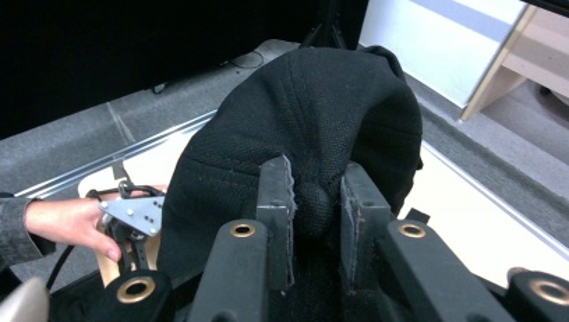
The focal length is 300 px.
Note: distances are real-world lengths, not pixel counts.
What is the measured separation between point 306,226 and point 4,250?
0.487 meters

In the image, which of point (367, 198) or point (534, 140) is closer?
point (367, 198)

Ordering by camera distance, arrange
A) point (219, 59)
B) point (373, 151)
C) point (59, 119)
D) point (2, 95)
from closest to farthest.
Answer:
point (373, 151), point (2, 95), point (59, 119), point (219, 59)

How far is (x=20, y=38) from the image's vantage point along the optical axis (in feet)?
3.692

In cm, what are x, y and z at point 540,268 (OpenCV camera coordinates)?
(38.3, 16.1, 45.1)

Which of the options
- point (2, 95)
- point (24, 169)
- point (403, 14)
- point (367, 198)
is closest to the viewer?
point (367, 198)

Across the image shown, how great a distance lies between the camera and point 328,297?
92mm

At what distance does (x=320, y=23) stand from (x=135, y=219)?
141.9 centimetres

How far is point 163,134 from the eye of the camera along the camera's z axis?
1.445 m

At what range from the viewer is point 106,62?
135.7cm

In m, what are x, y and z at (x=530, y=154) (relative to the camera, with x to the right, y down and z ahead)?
(1.132, -0.032, 1.390)

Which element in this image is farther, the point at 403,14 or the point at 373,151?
the point at 403,14

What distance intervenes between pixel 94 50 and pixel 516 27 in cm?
171.4

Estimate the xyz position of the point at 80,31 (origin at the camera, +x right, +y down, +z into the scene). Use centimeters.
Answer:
(-82.8, -52.6, 121.7)

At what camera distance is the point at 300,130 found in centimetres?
11.6

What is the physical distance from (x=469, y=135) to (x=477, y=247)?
117.5 centimetres

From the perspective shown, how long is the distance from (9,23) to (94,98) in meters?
0.413

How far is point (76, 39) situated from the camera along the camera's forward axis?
1.228m

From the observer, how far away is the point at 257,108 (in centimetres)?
13.3

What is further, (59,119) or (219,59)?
(219,59)

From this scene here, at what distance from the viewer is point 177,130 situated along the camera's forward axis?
1.468 metres

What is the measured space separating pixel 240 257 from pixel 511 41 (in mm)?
1537

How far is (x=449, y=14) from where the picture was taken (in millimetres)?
1331
